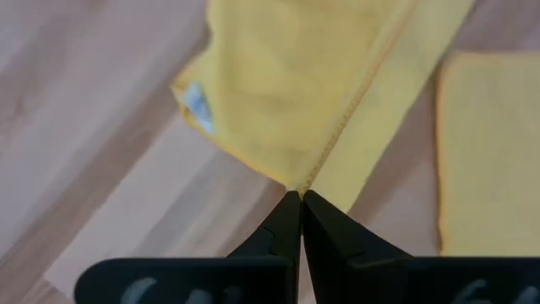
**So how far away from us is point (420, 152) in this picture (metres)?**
Roughly 0.220 metres.

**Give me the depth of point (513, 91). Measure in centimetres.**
About 21.5 centimetres from the camera.

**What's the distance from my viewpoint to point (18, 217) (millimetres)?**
Point (18, 217) sits about 227 millimetres away.

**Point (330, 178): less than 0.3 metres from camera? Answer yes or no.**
yes

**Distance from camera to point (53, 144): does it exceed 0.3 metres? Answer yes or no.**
no

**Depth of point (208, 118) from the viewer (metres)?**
It's 0.222 metres away.

